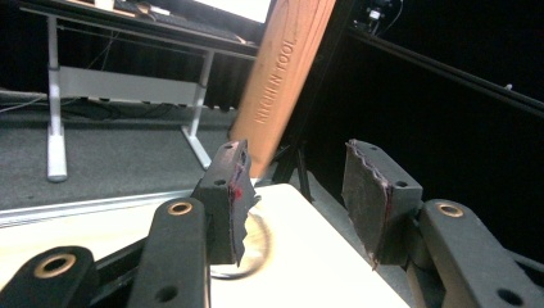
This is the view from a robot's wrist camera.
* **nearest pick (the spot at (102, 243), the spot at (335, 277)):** The spot at (102, 243)
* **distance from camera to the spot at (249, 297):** 41.7 cm
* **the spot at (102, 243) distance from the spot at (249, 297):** 23.0 cm
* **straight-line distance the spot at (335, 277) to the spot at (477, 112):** 85.7 cm
